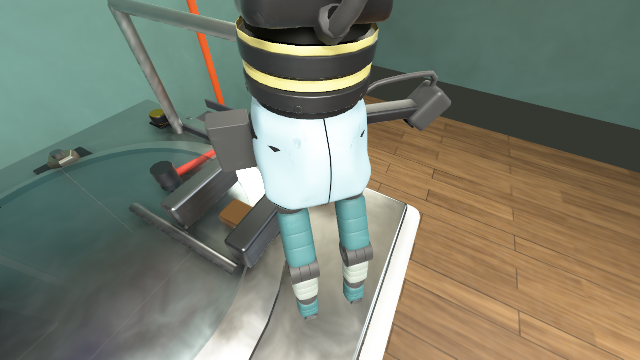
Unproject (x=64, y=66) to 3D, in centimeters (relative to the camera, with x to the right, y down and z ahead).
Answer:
(-109.2, -48.5, 98.1)

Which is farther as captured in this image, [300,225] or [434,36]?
[434,36]

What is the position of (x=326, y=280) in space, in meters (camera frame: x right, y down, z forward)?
(0.010, 0.154, 0.352)

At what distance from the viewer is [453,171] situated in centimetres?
195.8

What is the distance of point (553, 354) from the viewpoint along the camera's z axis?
1132 mm

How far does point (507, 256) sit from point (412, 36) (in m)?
2.730

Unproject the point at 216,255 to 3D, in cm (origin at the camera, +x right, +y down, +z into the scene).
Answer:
(-14.2, 10.4, 31.5)

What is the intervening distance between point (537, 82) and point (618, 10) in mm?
728

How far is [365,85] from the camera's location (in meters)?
0.101

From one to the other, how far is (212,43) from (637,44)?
12.313ft

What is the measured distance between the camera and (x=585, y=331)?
1.204 m

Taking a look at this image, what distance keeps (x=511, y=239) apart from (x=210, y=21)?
6.544 feet

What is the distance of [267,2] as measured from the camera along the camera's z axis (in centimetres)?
6.4

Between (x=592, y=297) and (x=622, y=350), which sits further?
(x=592, y=297)

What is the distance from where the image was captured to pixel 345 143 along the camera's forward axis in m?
0.106

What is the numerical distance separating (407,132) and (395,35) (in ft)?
5.166

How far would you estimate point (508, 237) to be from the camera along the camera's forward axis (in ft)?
5.105

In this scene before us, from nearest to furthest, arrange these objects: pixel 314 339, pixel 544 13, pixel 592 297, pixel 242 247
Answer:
1. pixel 242 247
2. pixel 314 339
3. pixel 592 297
4. pixel 544 13

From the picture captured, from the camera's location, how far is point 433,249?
147.6 cm

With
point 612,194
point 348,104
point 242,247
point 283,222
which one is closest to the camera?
point 348,104

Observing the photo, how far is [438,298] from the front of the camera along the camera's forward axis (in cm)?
128.2

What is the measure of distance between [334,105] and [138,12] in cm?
45.4

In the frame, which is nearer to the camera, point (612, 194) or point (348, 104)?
point (348, 104)
